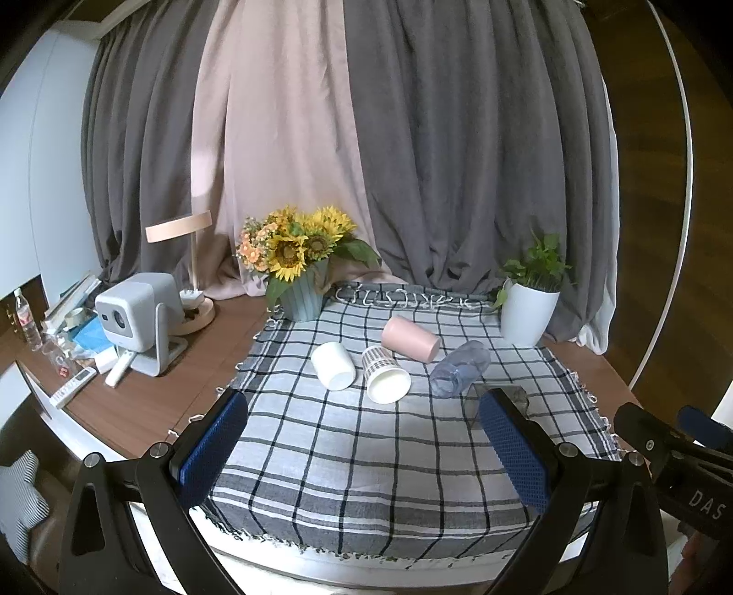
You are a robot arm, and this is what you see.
- Give the 3D distance separating the checked cloth near (367, 458) and point (405, 521). Measure in centimeters.
- 11.0 centimetres
- Work out how far the checked cloth near (367, 458) is from the camera's viewpoint. Measure in centimeters.
- 35.1 centimetres
- what is distance of point (449, 382) to the camera
Measure in centimeters.
- 47.2 centimetres
